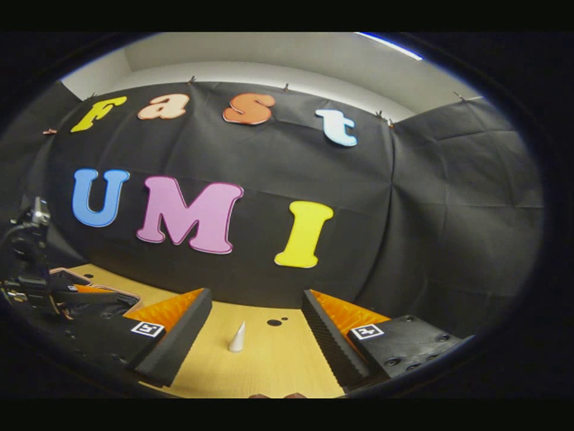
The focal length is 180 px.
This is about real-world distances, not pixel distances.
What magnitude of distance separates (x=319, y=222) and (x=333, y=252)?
0.15m

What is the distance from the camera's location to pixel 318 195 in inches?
25.39

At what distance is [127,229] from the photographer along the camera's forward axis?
486 millimetres

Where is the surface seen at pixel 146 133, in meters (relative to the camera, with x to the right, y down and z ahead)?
(-0.538, -0.404, 0.475)

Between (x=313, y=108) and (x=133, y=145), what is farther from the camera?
(x=313, y=108)

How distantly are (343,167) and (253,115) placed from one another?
1.354ft

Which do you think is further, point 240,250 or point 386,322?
point 240,250

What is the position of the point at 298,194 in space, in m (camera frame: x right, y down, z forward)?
(0.042, -0.084, 0.628)

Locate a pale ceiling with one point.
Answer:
[263,57]

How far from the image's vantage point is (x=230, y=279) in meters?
0.60

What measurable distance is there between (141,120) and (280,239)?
0.84 m

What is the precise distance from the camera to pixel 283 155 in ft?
2.00

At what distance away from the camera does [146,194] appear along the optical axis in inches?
19.81

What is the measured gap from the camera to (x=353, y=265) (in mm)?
705

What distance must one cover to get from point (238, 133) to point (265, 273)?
1.931 ft

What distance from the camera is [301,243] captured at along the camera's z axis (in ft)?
2.10

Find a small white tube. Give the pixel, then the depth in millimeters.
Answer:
(237, 339), 334 millimeters

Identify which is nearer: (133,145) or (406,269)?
(133,145)

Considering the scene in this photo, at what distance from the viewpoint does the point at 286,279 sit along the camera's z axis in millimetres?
645
